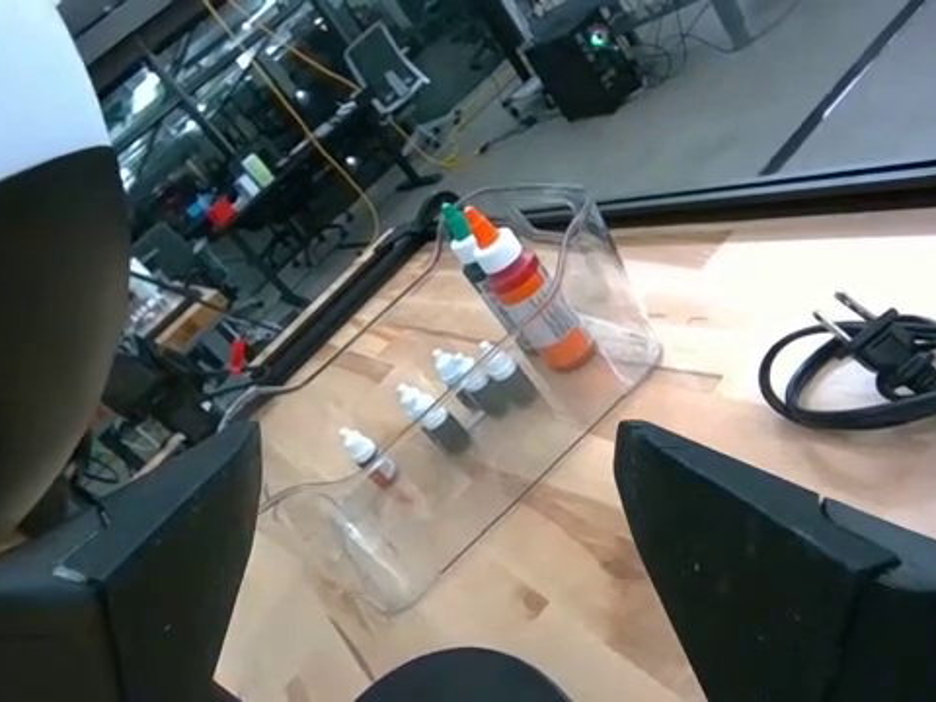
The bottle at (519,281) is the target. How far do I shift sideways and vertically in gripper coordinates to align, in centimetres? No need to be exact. You'd move 6 cm right and 4 cm down.
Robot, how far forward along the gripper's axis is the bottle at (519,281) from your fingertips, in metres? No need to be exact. About 0.27 m, forward only.
